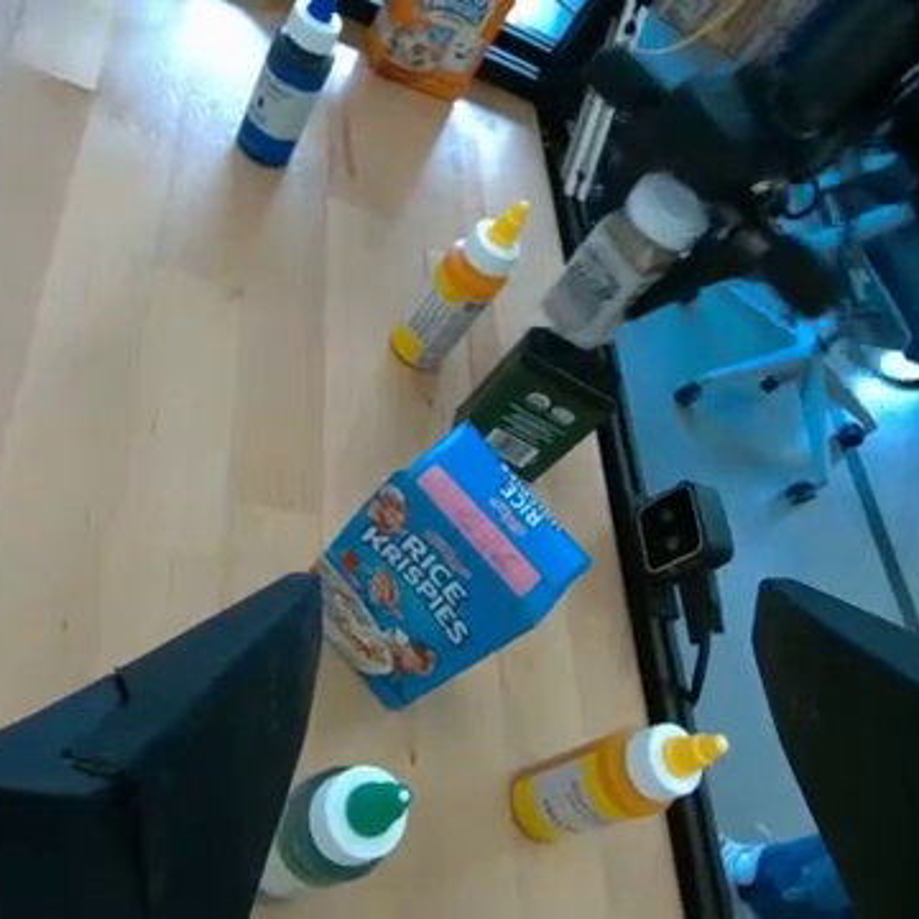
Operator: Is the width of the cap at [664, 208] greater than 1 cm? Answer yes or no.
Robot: Yes.
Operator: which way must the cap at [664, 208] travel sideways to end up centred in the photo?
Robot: Left.
